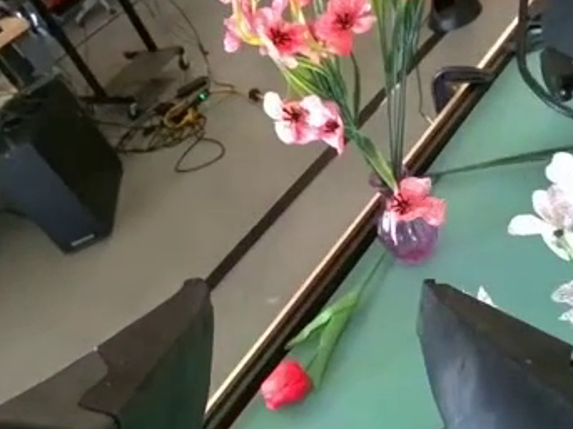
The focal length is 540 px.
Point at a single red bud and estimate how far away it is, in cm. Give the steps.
Pixel: (289, 383)
Opposite edges: (261, 394), (307, 374)
Size in the image = √((307 - 261)² + (394 - 374)²) = 50 px
Actual size ≈ 4.6 cm
Distance = focal length × actual size / size in the image = 540 × 4.6 / 50 = 49.7 cm
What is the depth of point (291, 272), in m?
1.846
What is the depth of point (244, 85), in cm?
297.4
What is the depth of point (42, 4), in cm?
295.2
